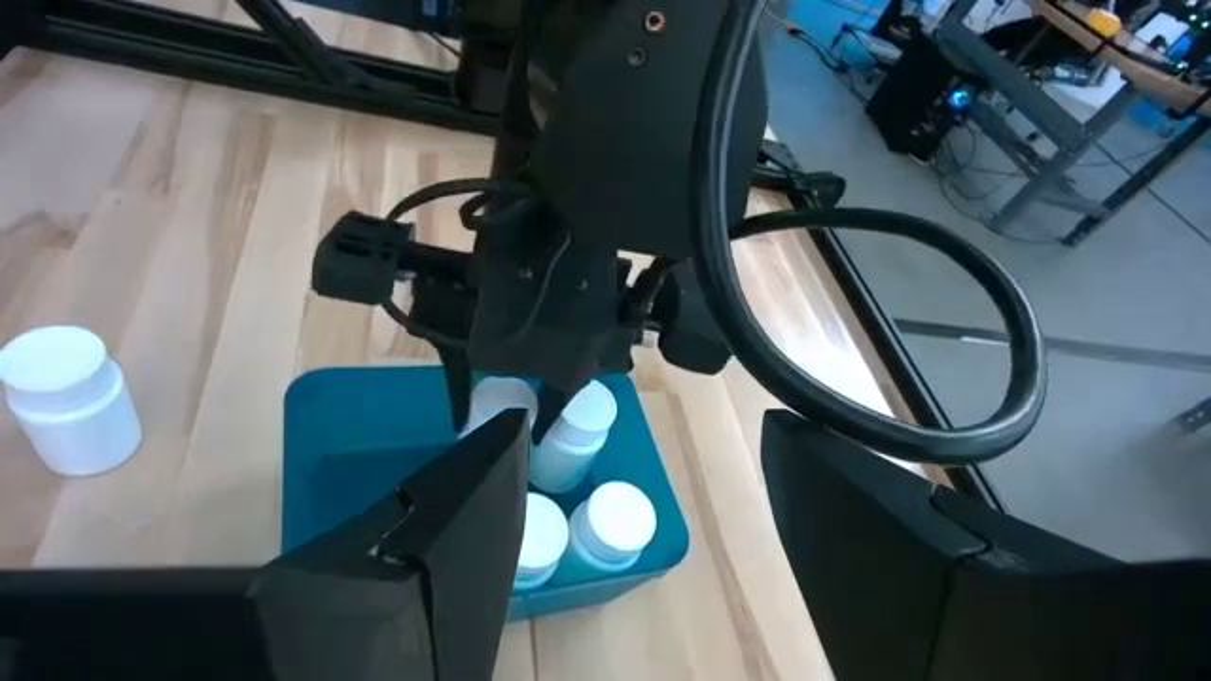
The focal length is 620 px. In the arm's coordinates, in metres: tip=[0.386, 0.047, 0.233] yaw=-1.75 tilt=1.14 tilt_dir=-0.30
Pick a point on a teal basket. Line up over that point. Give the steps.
Teal basket: pixel (368, 415)
Spot straight below the gripper: (662, 443)
Offset right in the image ≈ -0.087 m
Offset up in the image ≈ 0.138 m
Image right, in the arm's axes = (cos(yaw), sin(yaw)) = (cos(-1.75), sin(-1.75)) = (-0.178, -0.984)
Image up, in the arm's axes = (-sin(yaw), cos(yaw)) = (0.984, -0.178)
Move = offset right × image right + offset up × image up = -0.087 × (-0.178, -0.984) + 0.138 × (0.984, -0.178) = (0.151, 0.061) m
Goal = tip + move = (0.386, 0.047) + (0.151, 0.061) = (0.537, 0.108) m
Distance to move = √(0.151² + 0.061²) = 0.163 m
Lined up already (within 0.02 m)? 0.163 ≥ 0.02, so no
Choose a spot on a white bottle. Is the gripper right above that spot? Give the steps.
White bottle: pixel (561, 456)
Spot straight below the gripper: (662, 443)
Offset right in the image ≈ 0.020 m, ignoring height (the point only appears left of the landing spot because of the viewpoint)
Offset up in the image ≈ 0.126 m, ignoring height (the point only appears below the landing spot because of the viewpoint)
Image right, in the arm's axes = (cos(yaw), sin(yaw)) = (cos(-1.75), sin(-1.75)) = (-0.178, -0.984)
Image up, in the arm's axes = (-sin(yaw), cos(yaw)) = (0.984, -0.178)
Move = offset right × image right + offset up × image up = 0.020 × (-0.178, -0.984) + 0.126 × (0.984, -0.178) = (0.120, -0.042) m
Goal = tip + move = (0.386, 0.047) + (0.120, -0.042) = (0.506, 0.005) m
Distance to move = √(0.120² + (-0.042)²) = 0.127 m
Lined up (within 0.02 m)? 0.127 ≥ 0.02, so no
